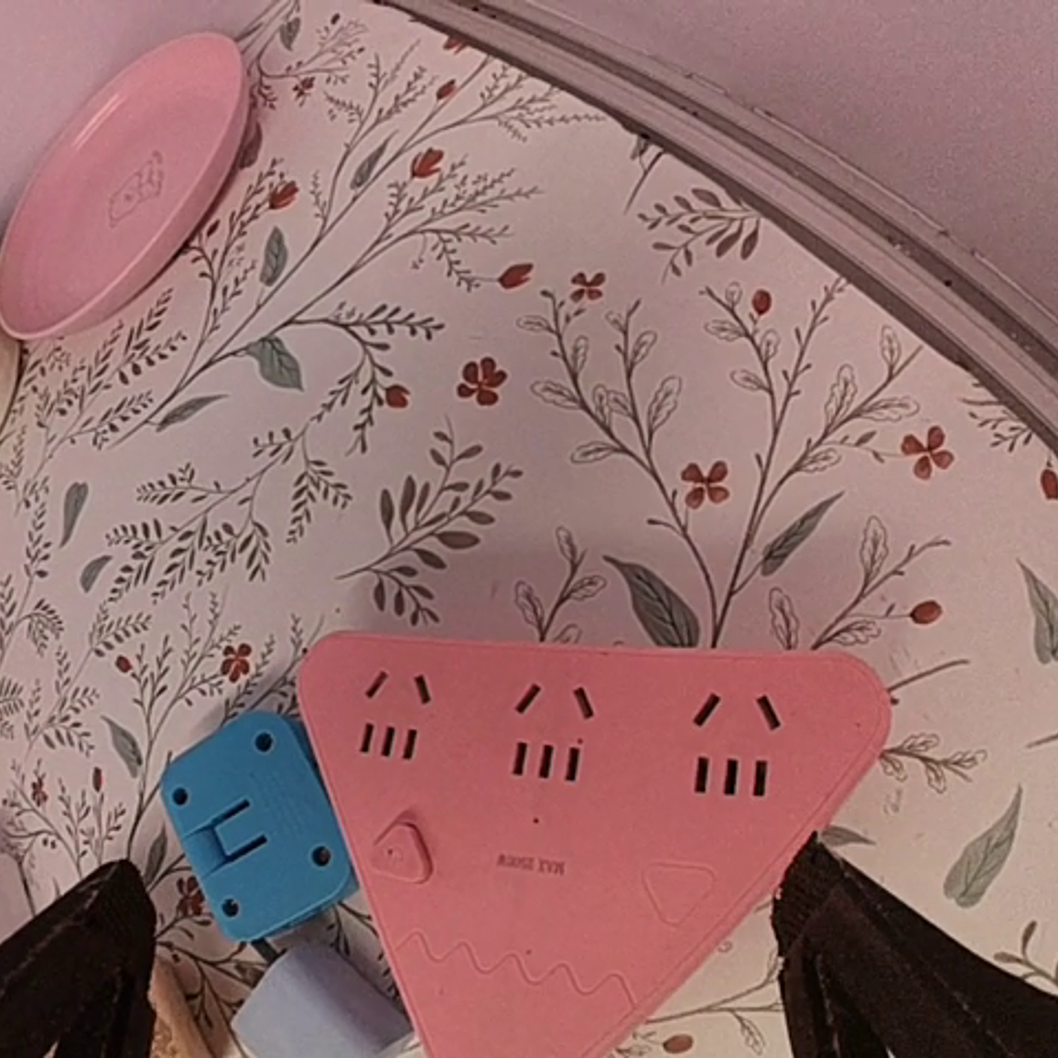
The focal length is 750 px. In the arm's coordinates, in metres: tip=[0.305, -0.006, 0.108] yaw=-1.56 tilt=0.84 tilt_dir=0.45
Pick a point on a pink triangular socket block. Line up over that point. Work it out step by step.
Pink triangular socket block: pixel (598, 827)
Where the gripper would land: (596, 845)
Error right in the image ≈ 0.000 m
Error up in the image ≈ 0.004 m
Image right, in the arm's axes = (cos(yaw), sin(yaw)) = (cos(-1.56), sin(-1.56)) = (0.011, -1.000)
Image up, in the arm's axes = (-sin(yaw), cos(yaw)) = (1.000, 0.011)
Move = error right × image right + error up × image up = 0.000 × (0.011, -1.000) + 0.004 × (1.000, 0.011) = (0.004, 0.000) m
New position = tip + move = (0.305, -0.006) + (0.004, 0.000) = (0.309, -0.006) m
Distance to move = √(0.004² + 0.000²) = 0.004 m
Lined up to begin with (within 0.02 m)? 0.004 < 0.02, so yes
